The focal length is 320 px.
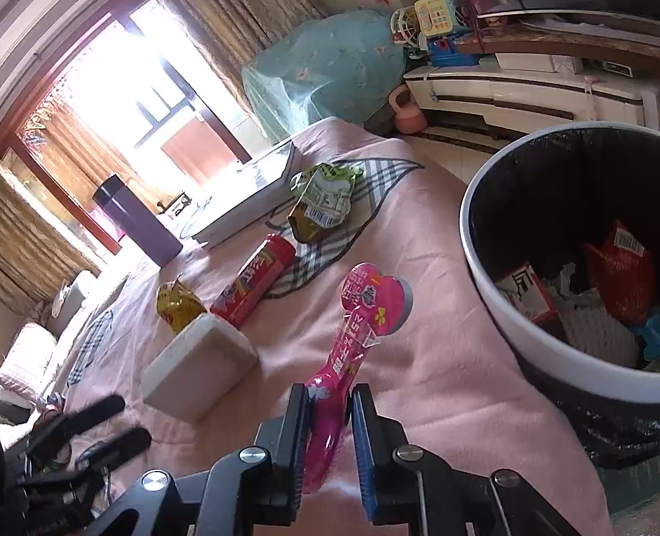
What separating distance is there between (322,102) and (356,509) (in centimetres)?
157.8

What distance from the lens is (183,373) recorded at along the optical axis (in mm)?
190

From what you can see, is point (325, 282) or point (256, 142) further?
point (256, 142)

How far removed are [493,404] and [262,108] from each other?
7.433ft

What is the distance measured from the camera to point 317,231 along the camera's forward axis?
0.280 metres

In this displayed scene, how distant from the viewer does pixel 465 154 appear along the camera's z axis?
1.203 m

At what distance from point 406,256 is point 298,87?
5.354 ft

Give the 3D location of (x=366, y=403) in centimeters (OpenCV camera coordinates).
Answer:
(1.2, 4.4, 9.8)

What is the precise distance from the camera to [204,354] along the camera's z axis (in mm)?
194

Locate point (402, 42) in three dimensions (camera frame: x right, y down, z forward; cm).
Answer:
(34.9, -113.0, 127.8)

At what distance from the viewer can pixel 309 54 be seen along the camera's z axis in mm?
1518

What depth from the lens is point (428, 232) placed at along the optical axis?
0.200 meters

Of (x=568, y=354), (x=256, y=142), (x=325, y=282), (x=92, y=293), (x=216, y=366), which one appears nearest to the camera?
(x=568, y=354)

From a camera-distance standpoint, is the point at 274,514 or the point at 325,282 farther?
the point at 325,282

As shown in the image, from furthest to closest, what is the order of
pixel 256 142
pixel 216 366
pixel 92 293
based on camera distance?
1. pixel 256 142
2. pixel 92 293
3. pixel 216 366

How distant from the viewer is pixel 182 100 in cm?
307.8

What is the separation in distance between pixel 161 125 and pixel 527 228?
13.030 ft

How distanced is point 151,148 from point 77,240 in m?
1.632

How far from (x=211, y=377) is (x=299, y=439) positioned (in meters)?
0.140

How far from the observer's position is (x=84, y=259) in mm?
2093

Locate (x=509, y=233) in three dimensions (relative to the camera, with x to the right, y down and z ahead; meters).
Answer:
(0.122, -0.027, 0.196)

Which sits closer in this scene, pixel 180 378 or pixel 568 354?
pixel 568 354

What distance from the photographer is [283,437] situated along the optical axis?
0.081 metres
